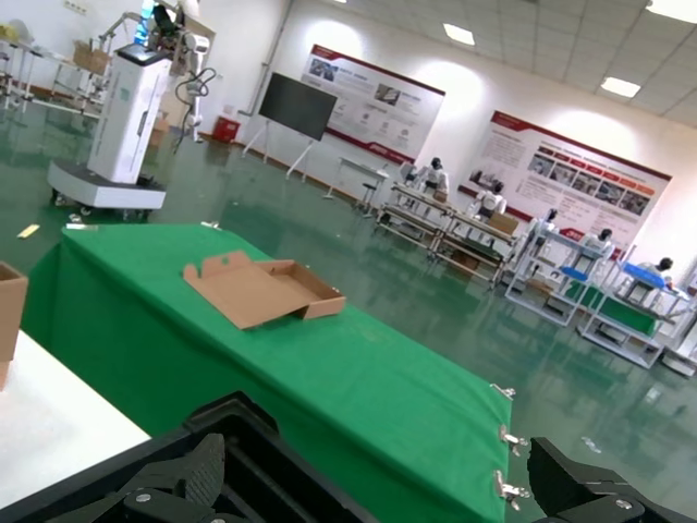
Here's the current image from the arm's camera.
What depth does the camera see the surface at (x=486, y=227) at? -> 6.69m
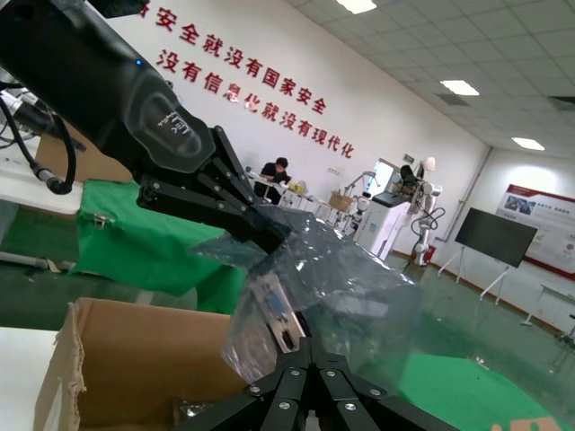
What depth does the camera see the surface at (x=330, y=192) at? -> 7.93m
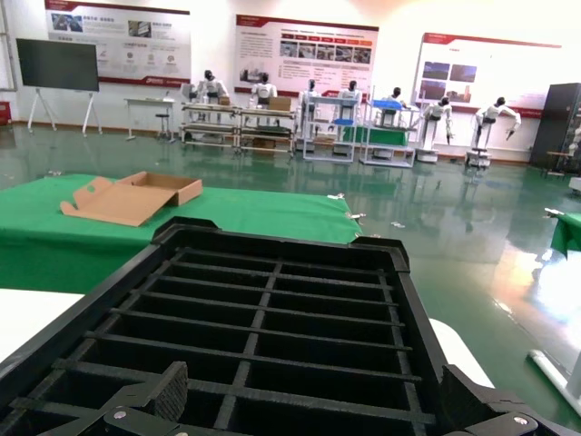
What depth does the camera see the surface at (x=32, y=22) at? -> 7.01m
